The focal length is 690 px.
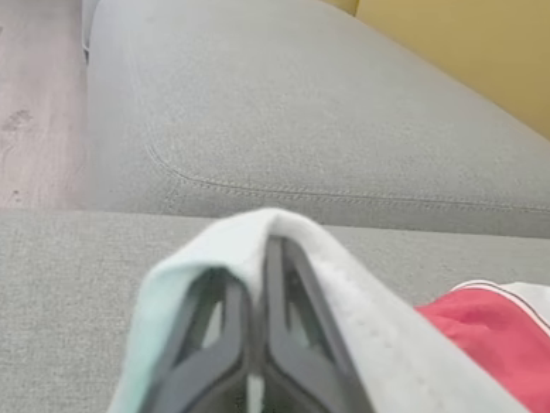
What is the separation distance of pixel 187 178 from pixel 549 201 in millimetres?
370

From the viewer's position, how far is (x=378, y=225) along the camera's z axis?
641 millimetres

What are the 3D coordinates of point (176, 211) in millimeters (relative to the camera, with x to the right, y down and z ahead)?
(-87, 4, 603)

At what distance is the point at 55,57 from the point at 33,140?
66.7 cm

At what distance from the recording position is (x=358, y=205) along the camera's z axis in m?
0.63

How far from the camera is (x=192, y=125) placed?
0.68 metres

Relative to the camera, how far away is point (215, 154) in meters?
0.63

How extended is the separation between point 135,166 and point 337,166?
191 millimetres

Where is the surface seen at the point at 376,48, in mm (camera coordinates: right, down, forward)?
(165, -257, 1129)

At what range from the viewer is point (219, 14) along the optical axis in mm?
1108

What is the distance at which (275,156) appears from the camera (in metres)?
0.64

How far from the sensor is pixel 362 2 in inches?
64.90

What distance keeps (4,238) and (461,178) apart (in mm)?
459

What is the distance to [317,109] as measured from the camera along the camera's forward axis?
2.430ft

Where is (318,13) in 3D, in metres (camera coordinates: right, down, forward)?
(0.085, -0.377, 1.350)

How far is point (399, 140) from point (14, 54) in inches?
62.35

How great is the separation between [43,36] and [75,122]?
29.98 inches

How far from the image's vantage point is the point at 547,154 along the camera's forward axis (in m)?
0.81
